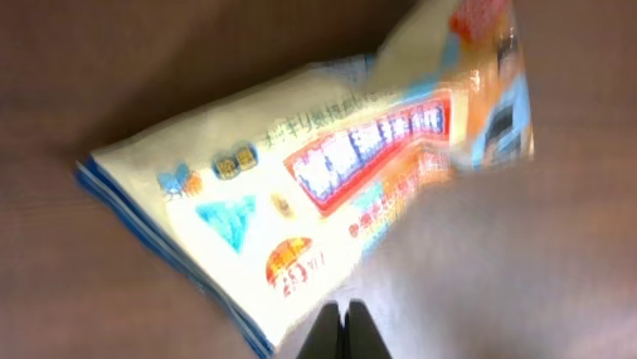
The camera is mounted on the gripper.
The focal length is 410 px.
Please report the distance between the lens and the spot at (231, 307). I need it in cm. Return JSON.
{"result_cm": 21.3}
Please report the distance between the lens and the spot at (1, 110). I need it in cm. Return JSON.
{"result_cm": 17.1}
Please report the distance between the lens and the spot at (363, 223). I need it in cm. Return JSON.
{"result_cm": 22.2}
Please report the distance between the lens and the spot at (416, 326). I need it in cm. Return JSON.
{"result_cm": 30.4}
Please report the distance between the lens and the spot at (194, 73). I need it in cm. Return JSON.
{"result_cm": 19.7}
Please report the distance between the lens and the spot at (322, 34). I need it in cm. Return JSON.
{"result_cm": 21.7}
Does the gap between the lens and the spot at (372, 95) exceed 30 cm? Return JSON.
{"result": false}
